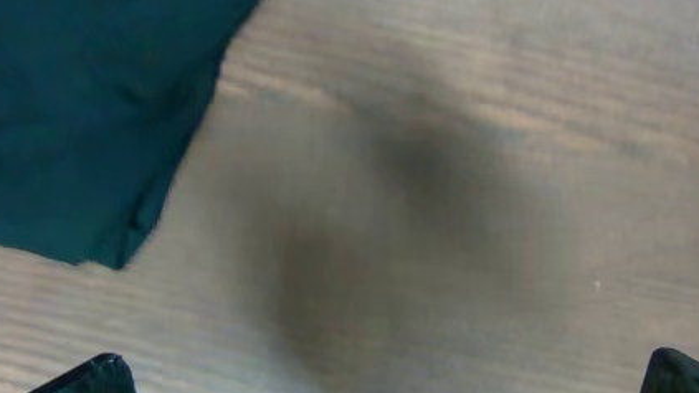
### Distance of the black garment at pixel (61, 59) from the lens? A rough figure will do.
Close to 29 cm.

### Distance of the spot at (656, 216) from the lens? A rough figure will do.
Close to 30 cm.

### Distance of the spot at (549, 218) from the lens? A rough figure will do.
Close to 30 cm.

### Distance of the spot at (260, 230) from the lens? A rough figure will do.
Close to 29 cm.

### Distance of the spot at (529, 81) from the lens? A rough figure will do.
Close to 33 cm.

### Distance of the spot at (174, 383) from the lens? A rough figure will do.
Close to 27 cm.

